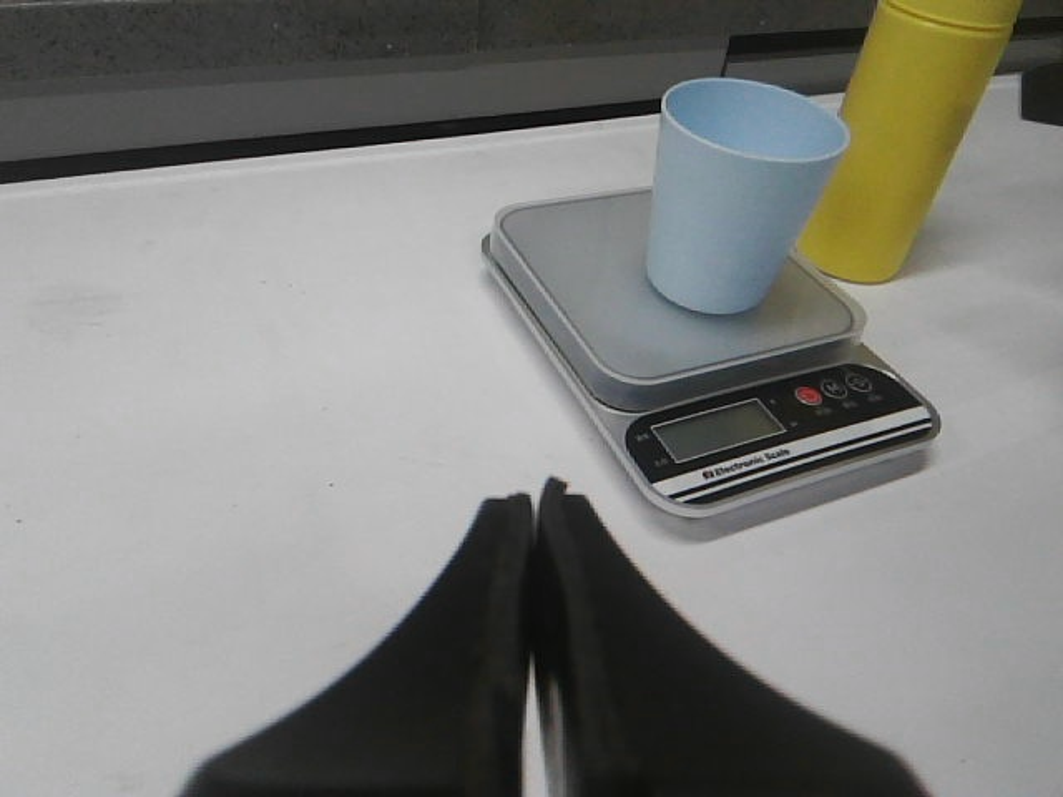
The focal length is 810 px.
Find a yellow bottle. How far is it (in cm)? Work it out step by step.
Position in the image: (932, 50)
Opposite edges: (842, 105), (956, 149)
Span in pixels = √((956 − 842)² + (149 − 105)²) = 122 px
Real span ≈ 6.0 cm
Depth = focal length × real span ÷ span in pixels = 810 × 6.0 ÷ 122 = 39.8 cm
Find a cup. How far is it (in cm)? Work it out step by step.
Position in the image: (733, 228)
Opposite edges: (735, 312), (758, 84)
Span in pixels = √((758 − 735)² + (312 − 84)²) = 229 px
Real span ≈ 10.0 cm
Depth = focal length × real span ÷ span in pixels = 810 × 10.0 ÷ 229 = 35.4 cm
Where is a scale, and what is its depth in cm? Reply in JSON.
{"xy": [724, 410], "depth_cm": 34.7}
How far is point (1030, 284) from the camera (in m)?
0.49
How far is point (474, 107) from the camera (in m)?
0.57
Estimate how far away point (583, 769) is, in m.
0.06
